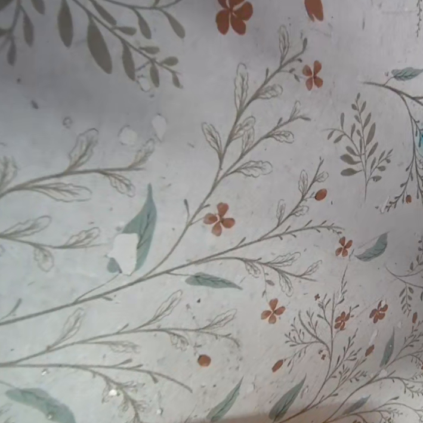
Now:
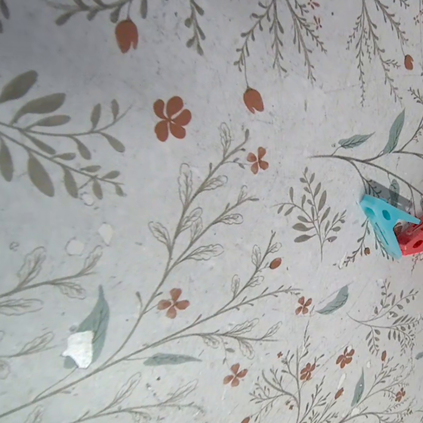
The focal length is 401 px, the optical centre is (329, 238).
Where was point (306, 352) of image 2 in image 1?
[343, 300]
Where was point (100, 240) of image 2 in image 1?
[153, 133]
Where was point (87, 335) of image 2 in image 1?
[132, 238]
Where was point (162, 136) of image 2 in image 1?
[222, 28]
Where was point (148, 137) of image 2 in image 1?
[209, 26]
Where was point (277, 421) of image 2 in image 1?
[309, 370]
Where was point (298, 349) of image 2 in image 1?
[334, 294]
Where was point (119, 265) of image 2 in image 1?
[170, 165]
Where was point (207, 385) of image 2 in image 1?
[245, 317]
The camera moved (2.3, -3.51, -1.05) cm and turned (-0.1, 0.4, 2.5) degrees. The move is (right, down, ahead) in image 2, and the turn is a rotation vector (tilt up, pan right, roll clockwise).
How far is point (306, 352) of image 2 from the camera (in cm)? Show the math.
Match in image 1: (343, 300)
Lens distortion: small, but non-square pixels can throw off triangulation
Depth ≈ 26.2 cm
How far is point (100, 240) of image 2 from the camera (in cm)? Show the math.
Match in image 1: (153, 133)
Lens distortion: small, but non-square pixels can throw off triangulation
Depth ≈ 16.1 cm
